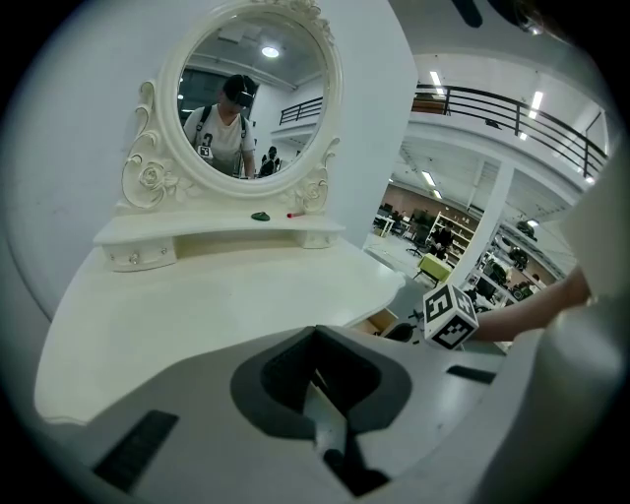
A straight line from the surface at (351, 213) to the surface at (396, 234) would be 5161 mm long.
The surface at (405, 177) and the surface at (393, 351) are 5434 mm apart.
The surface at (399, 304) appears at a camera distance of 1674 mm.
